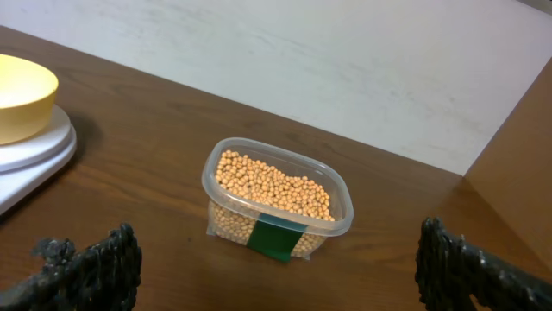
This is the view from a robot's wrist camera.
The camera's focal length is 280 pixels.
Q1. The pale-yellow bowl @ (28,80) lands on which side, left or right, if the image is flipped top-to-bottom?
[A] left
[B] right
A1. A

Q2. Compared with the spot now at the image centre, does the scale @ (33,156) slip out of the picture earlier or later when the camera turns left?
[A] later
[B] earlier
A2. A

